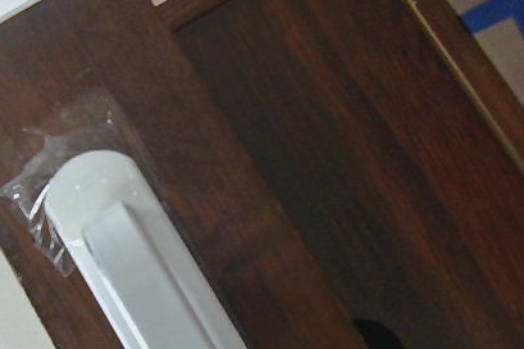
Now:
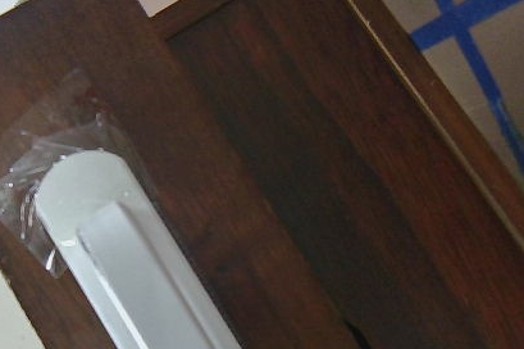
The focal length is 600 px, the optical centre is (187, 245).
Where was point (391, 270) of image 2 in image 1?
[432, 270]
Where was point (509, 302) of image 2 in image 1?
out of view
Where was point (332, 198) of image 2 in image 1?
[370, 191]
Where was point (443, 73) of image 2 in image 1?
[495, 59]
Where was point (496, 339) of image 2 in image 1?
out of view
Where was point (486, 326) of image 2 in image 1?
out of view
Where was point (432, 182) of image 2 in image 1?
[479, 177]
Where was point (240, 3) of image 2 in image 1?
out of view
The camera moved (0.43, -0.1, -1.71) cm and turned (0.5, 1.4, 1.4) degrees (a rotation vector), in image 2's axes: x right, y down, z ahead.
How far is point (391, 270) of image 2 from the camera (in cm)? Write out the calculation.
Match in image 1: (432, 270)
Lens distortion: small
Corrected for the turn = (432, 270) rotated by (-0.5, -1.4, -1.4) degrees = (416, 269)
Disparity in x = 416 − 391 = 25 px
Pixels from centre = 416 − 187 = 229 px
Depth = (focal length × move right − pixels from centre × move ahead) ÷ disparity = (600 × 0.43 − 229 × (-1.71)) ÷ 25 = (258 − (-391.59)) ÷ 25 = 649.59 ÷ 25 = 26.0 cm
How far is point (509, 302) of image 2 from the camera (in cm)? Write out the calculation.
Match in image 1: out of view, so can't triangulate
Estimated depth ≈ 25.8 cm
